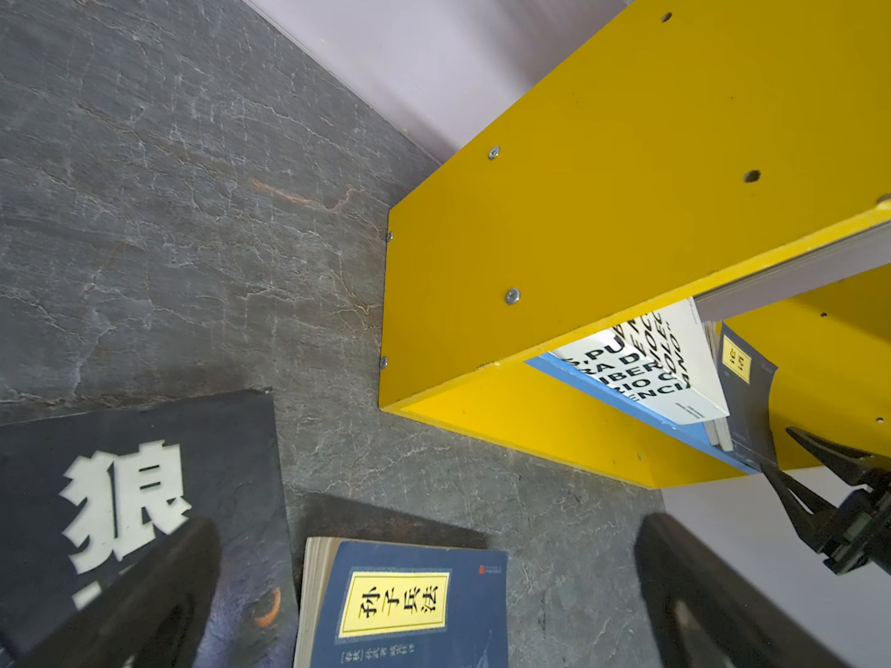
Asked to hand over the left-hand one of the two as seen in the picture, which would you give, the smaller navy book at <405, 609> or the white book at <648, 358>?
the smaller navy book
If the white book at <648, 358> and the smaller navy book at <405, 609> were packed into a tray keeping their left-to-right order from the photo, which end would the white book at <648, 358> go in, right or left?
right
